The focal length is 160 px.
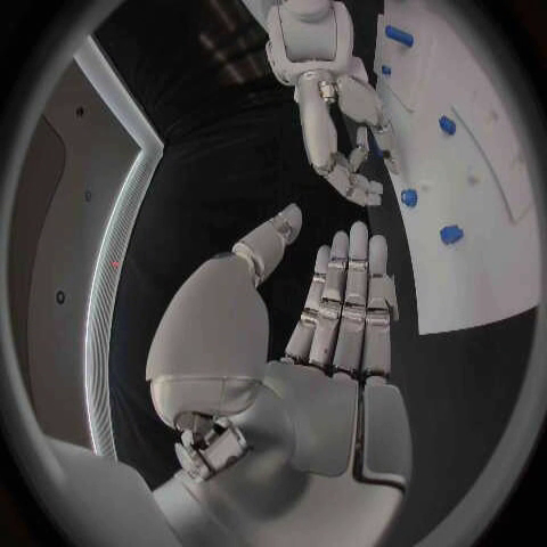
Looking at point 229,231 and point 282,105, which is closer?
point 229,231

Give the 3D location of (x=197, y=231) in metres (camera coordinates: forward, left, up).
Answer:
(0.847, 0.462, 0.200)

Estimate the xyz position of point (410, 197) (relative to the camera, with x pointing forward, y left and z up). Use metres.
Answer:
(0.151, -0.179, 0.081)

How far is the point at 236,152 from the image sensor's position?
3.309ft

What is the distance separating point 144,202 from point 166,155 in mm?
548

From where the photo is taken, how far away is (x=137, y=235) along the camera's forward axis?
39.80 inches

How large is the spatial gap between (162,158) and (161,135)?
0.278m

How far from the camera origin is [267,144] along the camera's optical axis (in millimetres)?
964

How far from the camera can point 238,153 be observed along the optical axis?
3.270 ft

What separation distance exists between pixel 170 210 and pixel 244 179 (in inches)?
23.93

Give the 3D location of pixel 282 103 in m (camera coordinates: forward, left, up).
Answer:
(1.126, -0.061, 1.282)

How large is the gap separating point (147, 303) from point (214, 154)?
101.7 cm

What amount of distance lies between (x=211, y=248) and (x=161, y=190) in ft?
2.972

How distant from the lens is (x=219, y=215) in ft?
2.779

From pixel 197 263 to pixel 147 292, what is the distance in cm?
43.2

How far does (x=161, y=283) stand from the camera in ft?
2.615

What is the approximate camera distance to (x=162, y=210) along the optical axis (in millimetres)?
1009

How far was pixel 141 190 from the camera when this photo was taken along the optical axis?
1.147 metres

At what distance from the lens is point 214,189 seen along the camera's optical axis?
3.042ft
